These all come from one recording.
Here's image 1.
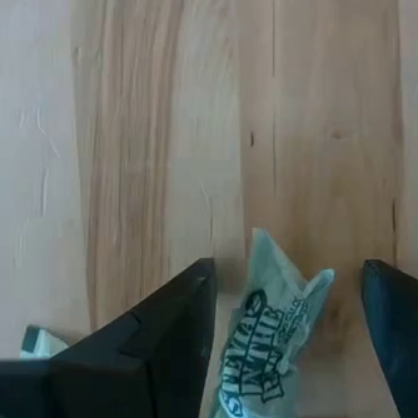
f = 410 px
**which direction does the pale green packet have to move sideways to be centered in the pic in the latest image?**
Left.

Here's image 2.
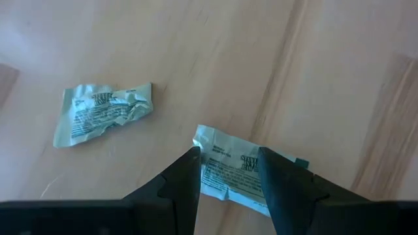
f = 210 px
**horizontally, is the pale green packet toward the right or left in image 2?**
Left.

